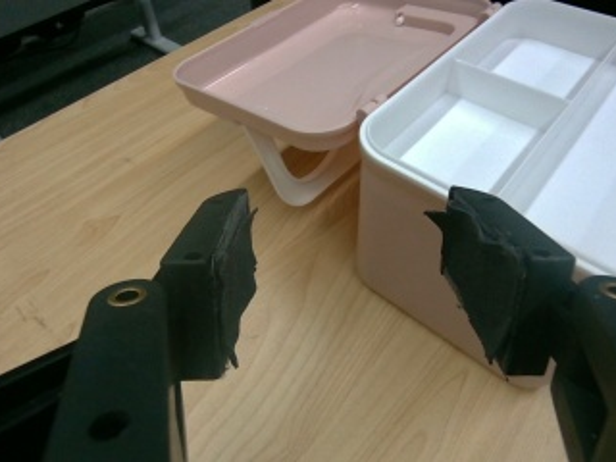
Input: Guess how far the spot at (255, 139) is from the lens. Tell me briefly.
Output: From the viewpoint of this photo, the spot at (255, 139) is 287 millimeters away.
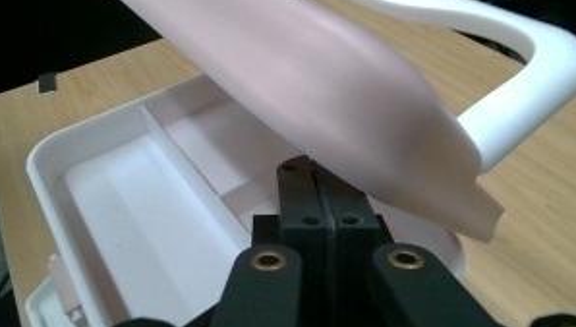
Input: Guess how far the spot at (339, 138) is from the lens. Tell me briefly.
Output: From the viewpoint of this photo, the spot at (339, 138) is 81 millimeters away.
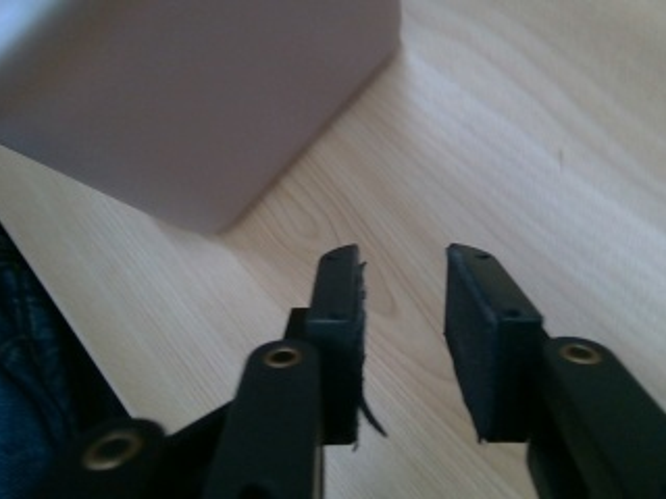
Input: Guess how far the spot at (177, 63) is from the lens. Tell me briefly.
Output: From the viewpoint of this photo, the spot at (177, 63) is 134 millimeters away.
